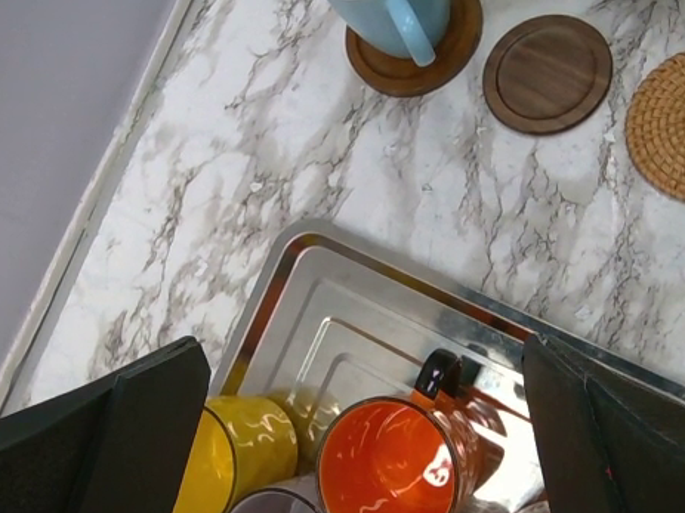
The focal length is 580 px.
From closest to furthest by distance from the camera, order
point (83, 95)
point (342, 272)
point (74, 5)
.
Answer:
point (342, 272) → point (74, 5) → point (83, 95)

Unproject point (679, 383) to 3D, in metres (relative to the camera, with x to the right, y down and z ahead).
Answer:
(0.211, 0.079, 0.342)

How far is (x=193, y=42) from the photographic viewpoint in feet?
1.84

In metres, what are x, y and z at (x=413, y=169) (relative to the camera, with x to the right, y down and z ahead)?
(0.055, -0.066, 0.443)

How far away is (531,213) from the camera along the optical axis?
39.9 cm

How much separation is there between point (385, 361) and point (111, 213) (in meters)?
0.31

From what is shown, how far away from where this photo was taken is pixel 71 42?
52.4 cm

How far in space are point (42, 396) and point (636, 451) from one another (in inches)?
23.65

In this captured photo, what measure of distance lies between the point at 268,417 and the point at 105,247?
25.5 centimetres

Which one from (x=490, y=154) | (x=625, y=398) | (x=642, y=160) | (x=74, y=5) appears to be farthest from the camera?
(x=74, y=5)

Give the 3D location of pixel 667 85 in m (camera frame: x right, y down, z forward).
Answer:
(0.216, -0.114, 0.370)

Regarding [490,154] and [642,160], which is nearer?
[642,160]

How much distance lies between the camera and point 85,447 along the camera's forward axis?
93 mm

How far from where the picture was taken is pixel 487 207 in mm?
414

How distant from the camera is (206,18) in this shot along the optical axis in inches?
21.93

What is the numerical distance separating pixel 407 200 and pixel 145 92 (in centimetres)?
29.8

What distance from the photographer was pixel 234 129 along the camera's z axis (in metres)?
0.52

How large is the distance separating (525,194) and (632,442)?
34.3cm

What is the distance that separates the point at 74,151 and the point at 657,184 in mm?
504

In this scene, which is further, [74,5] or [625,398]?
[74,5]

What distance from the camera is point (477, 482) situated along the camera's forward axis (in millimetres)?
386

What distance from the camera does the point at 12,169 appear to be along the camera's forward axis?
1.734ft
